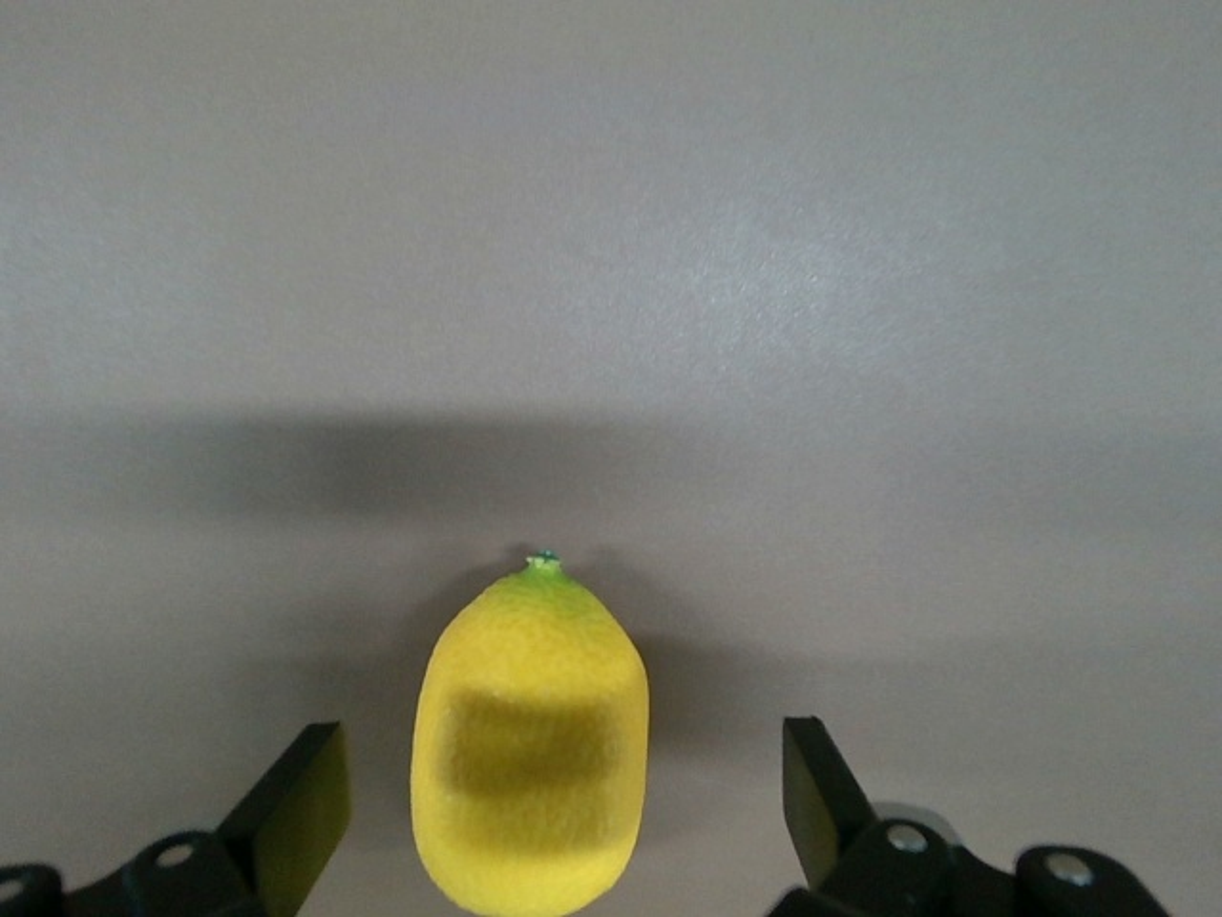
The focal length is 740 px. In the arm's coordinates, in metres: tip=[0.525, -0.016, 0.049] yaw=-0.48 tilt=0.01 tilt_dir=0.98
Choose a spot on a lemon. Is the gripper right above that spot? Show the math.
Lemon: at (529, 746)
Where the gripper would land: (567, 722)
Error right in the picture ≈ -0.008 m
Error up in the picture ≈ -0.004 m
Picture right, in the arm's axes = (cos(yaw), sin(yaw)) = (cos(-0.48), sin(-0.48)) = (0.887, -0.462)
Picture up, in the arm's axes = (-sin(yaw), cos(yaw)) = (0.462, 0.887)
Move = error right × picture right + error up × picture up = -0.008 × (0.887, -0.462) + (-0.004) × (0.462, 0.887) = (-0.009, 0.000) m
Target = tip + move = (0.525, -0.016) + (-0.009, 0.000) = (0.516, -0.016) m
Distance to move = √((-0.009)² + 0.000²) = 0.009 m
Lined up (within 0.02 m)? 0.009 < 0.02, so yes
